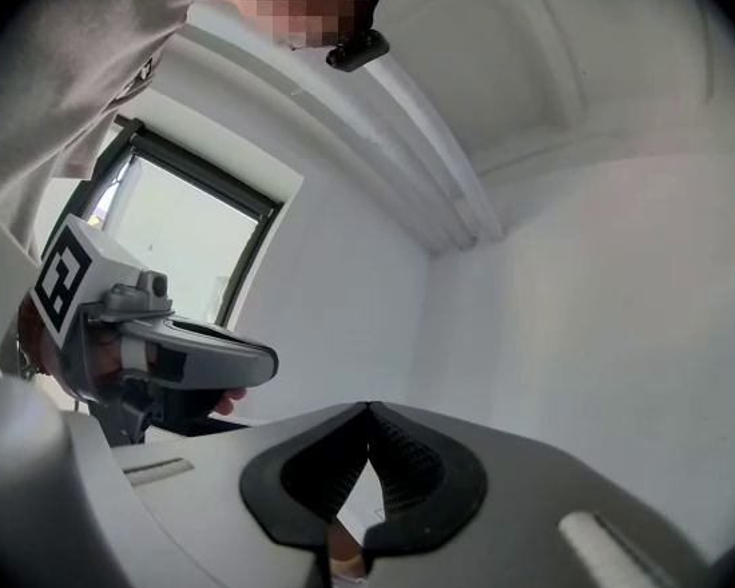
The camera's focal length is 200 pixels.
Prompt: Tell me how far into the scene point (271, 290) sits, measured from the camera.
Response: 69.3 centimetres or so.

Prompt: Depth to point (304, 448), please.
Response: Maybe 5.8 centimetres.

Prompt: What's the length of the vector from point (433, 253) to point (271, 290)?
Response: It's about 113.9 centimetres.

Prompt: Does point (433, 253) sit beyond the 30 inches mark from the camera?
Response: Yes.

